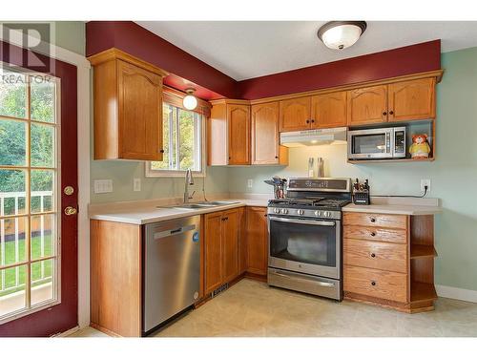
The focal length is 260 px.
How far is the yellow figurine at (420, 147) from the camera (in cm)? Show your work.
Opposite edges: (420, 134), (420, 158)
Real span ~ 24.3 cm
Span in the image = 158 - 134 = 24 px
Depth = focal length * real span / span in the image = 260 * 24.3 / 24 = 263.2 cm
